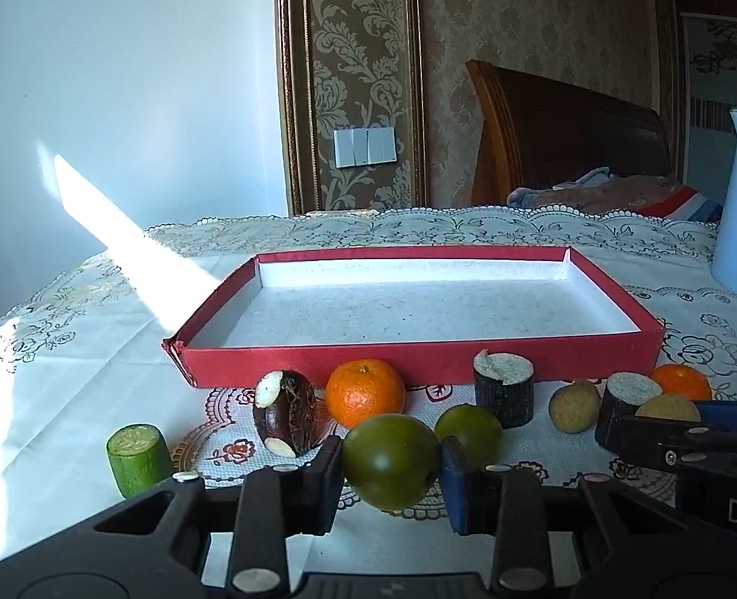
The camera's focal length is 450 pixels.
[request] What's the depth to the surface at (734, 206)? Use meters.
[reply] About 0.387 meters from the camera.
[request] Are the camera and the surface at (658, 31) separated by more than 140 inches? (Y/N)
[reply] N
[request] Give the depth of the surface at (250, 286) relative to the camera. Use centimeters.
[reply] It's about 41.6 centimeters away.
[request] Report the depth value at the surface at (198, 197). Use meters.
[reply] 0.917 meters, roughly.
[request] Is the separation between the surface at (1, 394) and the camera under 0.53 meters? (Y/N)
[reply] Y
